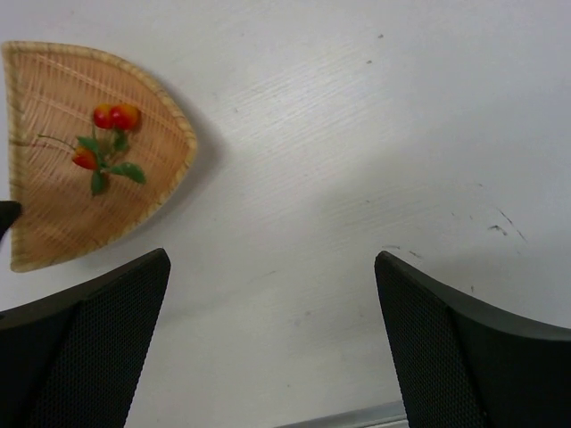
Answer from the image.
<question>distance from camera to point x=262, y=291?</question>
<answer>346 mm.</answer>
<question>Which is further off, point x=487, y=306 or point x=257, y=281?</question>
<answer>Point x=257, y=281.</answer>
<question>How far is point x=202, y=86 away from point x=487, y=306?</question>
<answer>315 mm.</answer>
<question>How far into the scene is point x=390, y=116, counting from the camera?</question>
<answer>295 mm.</answer>
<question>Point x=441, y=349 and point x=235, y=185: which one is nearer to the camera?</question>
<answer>Point x=441, y=349.</answer>
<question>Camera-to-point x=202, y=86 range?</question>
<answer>333 mm.</answer>
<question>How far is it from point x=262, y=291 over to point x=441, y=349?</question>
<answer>267 mm.</answer>
